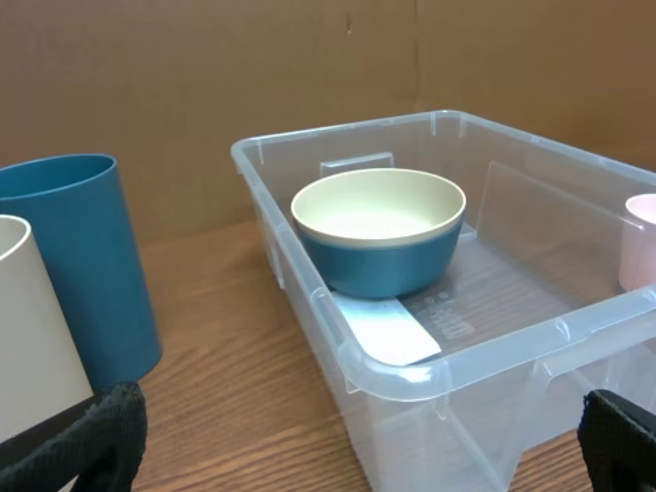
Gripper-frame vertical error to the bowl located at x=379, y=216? down by 10.7 cm
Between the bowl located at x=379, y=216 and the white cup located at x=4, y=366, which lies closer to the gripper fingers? the white cup
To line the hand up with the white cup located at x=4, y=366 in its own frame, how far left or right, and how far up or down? left by 16.9 cm, down by 6.8 cm
